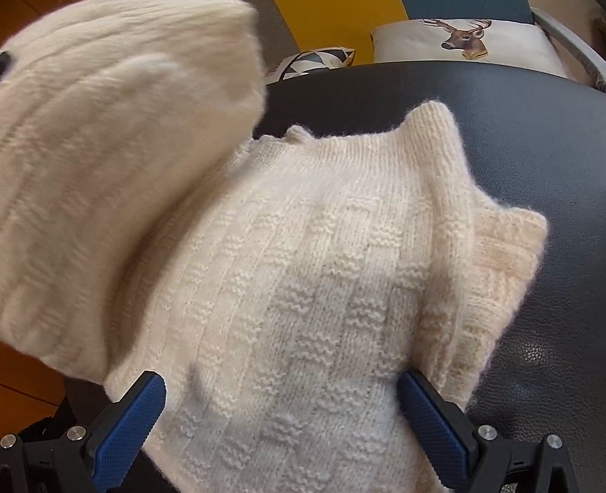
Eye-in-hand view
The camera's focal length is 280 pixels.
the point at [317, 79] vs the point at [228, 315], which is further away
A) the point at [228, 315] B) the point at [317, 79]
B
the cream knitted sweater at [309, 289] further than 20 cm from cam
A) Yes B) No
B
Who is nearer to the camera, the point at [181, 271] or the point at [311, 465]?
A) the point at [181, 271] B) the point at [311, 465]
B
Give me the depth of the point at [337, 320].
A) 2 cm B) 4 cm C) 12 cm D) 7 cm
C
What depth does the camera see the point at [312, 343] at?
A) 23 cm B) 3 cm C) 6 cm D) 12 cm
D
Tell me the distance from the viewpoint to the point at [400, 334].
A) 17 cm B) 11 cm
B
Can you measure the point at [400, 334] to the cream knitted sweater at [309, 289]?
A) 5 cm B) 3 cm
A
